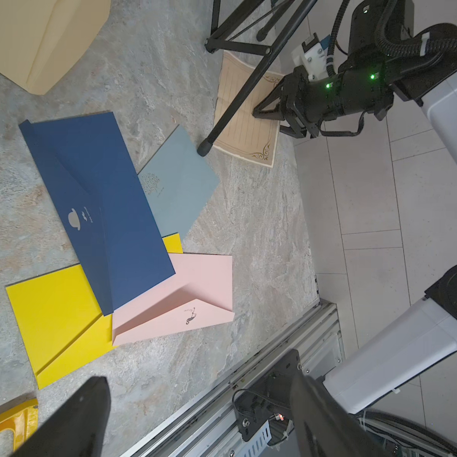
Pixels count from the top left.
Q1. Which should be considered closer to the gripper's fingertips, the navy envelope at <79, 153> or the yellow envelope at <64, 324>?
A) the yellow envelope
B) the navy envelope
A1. A

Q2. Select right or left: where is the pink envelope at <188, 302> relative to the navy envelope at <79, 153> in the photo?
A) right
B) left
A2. A

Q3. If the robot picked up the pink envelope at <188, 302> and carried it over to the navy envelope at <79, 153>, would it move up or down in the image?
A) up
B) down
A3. A

